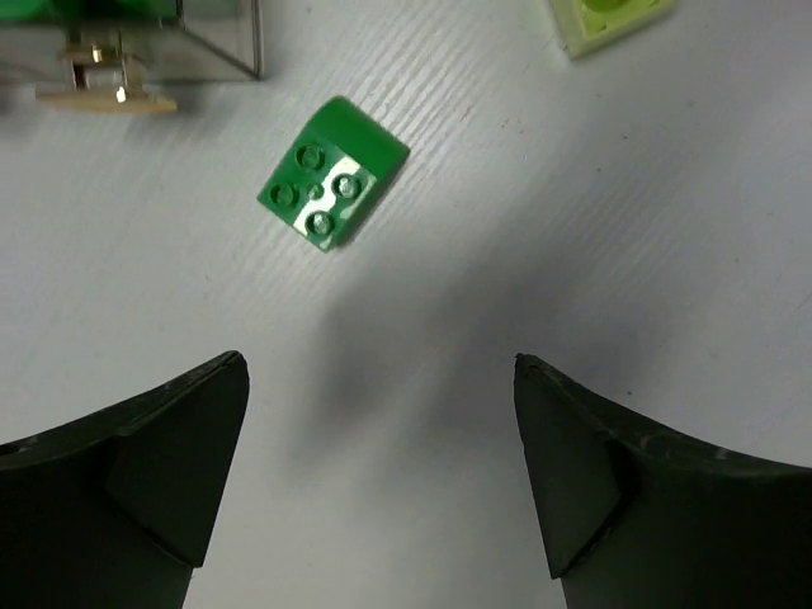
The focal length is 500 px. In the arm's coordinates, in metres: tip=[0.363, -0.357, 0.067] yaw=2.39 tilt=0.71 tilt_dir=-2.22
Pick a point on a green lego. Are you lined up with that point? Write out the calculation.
Green lego: pixel (343, 161)
Where the gripper would land if it went straight down: (396, 327)
Offset right in the picture ≈ -0.016 m
Offset up in the picture ≈ 0.062 m
Picture right, in the arm's axes = (cos(yaw), sin(yaw)) = (cos(2.39), sin(2.39)) = (-0.731, 0.683)
Picture up, in the arm's axes = (-sin(yaw), cos(yaw)) = (-0.683, -0.731)
Move = offset right × picture right + offset up × picture up = -0.016 × (-0.731, 0.683) + 0.062 × (-0.683, -0.731) = (-0.031, -0.056) m
Goal = tip + move = (0.363, -0.357) + (-0.031, -0.056) = (0.332, -0.413) m
Distance to move = √((-0.031)² + (-0.056)²) = 0.064 m
Lined up (within 0.02 m)? 0.064 ≥ 0.02, so no
